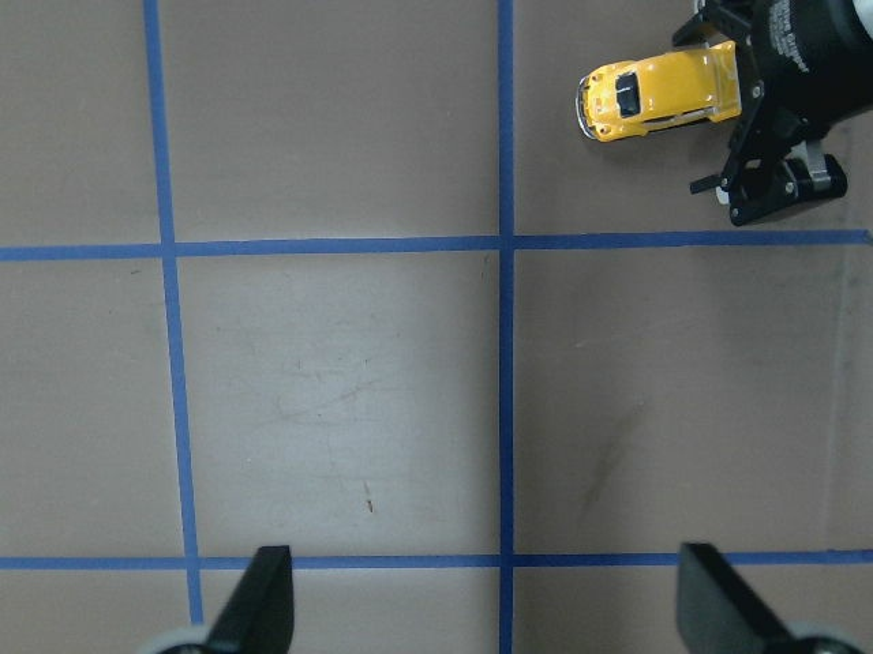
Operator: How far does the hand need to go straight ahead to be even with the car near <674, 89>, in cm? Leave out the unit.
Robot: 25.1
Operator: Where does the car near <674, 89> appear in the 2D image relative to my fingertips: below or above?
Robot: above
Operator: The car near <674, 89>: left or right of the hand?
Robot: right
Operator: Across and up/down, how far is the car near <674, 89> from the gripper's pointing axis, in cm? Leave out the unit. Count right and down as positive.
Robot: [13.3, -18.2]
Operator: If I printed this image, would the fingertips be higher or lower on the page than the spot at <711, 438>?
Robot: lower
